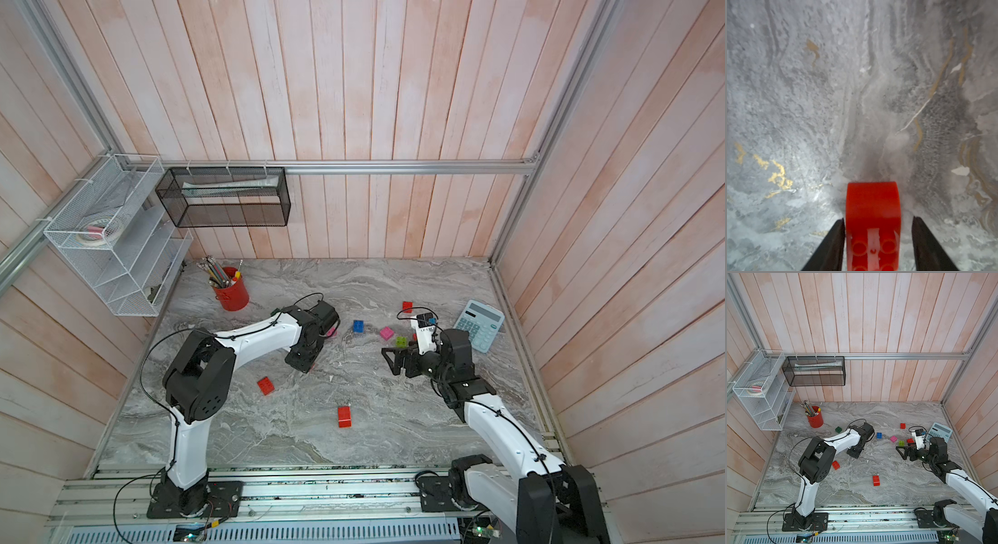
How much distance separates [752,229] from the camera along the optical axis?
4.18 inches

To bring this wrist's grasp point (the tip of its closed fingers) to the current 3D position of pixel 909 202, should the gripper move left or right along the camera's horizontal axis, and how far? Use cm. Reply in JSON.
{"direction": "right", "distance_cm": 2.2}

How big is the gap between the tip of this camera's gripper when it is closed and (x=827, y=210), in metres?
0.035

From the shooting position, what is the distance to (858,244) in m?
0.080

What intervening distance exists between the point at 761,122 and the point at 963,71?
117 mm

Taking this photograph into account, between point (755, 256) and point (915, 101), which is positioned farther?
point (755, 256)

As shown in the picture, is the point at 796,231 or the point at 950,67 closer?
the point at 950,67

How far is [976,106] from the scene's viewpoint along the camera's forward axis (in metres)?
0.086

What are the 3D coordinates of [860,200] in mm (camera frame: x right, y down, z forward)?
(0, 33, 83)

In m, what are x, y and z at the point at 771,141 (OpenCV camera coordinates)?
(-0.051, 0.003, 0.093)

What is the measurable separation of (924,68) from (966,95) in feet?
0.101

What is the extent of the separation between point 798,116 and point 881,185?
61mm

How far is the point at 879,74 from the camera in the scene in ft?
0.276

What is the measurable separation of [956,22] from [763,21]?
9.8cm

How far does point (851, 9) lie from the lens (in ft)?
0.256

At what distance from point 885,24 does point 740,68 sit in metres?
0.077

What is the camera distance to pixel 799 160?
96mm

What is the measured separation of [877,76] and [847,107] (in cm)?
2.4

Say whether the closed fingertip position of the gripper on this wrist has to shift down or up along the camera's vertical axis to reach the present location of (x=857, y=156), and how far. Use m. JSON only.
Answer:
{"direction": "up", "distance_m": 0.040}

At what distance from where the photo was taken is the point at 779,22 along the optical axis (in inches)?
3.15

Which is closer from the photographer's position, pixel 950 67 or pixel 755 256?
pixel 950 67

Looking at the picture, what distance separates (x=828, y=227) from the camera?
10.6cm

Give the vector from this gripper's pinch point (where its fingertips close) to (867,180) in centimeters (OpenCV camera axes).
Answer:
(-0.7, -2.5, 0.4)

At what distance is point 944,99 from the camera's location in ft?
0.282

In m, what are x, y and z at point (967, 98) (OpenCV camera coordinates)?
(0.064, -0.021, 0.086)
